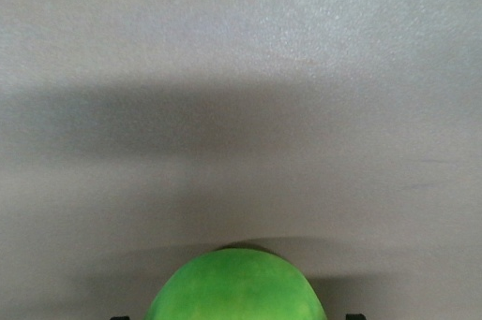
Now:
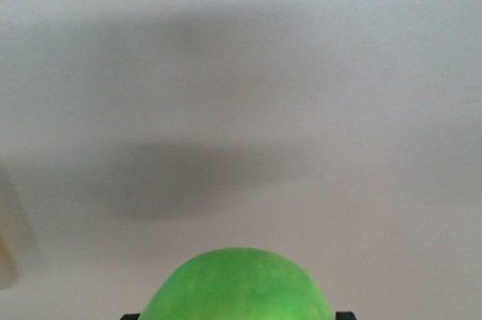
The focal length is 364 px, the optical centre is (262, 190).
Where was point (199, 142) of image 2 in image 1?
out of view
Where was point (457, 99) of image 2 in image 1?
[378, 188]
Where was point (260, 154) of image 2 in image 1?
[21, 299]
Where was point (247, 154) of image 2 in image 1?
out of view
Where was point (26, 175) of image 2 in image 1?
out of view
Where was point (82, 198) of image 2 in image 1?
out of view
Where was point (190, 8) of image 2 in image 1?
out of view
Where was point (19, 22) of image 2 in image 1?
out of view
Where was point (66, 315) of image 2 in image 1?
out of view
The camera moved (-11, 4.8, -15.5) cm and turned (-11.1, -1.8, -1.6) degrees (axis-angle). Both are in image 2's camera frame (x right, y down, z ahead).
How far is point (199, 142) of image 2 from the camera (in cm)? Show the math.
In image 1: out of view, so can't triangulate
Depth by eye: about 33.6 cm
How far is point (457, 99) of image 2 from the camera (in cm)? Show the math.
In image 1: (378, 188)
Lens distortion: small
With the camera's turn undone = (378, 188) rotated by (11.1, 1.8, 1.6) degrees = (394, 120)
Parallax in x = 394 - 457 = -63 px
Pixels from centre = 394 - 262 = 132 px
Depth = (focal length * move right - pixels from centre * move ahead) / parallax = (364 * (-11) - 132 * (-15.5)) / (-63) = (-4004 - (-2046)) / (-63) = -1958 / (-63) = 31.1 cm
